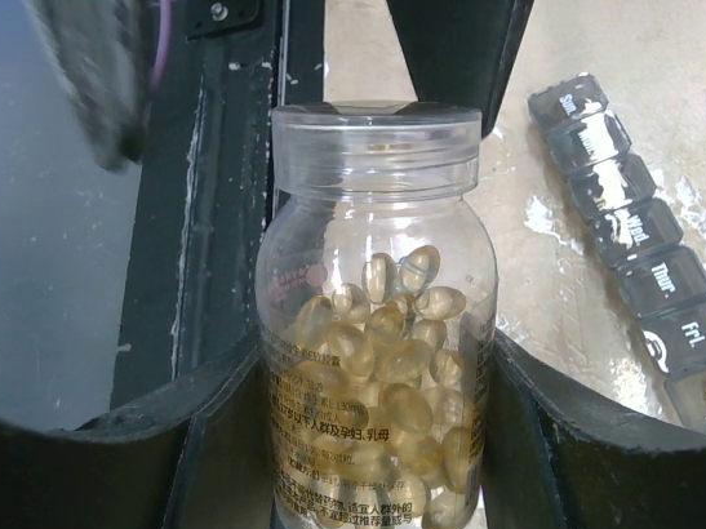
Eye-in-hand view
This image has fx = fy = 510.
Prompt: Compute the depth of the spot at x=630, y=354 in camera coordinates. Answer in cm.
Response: 26 centimetres

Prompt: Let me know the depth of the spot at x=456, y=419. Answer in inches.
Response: 4 inches

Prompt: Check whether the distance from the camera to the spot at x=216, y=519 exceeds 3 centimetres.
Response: yes

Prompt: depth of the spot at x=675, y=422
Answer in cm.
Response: 24 centimetres

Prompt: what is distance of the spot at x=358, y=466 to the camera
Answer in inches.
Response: 4 inches

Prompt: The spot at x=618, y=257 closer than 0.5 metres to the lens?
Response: yes

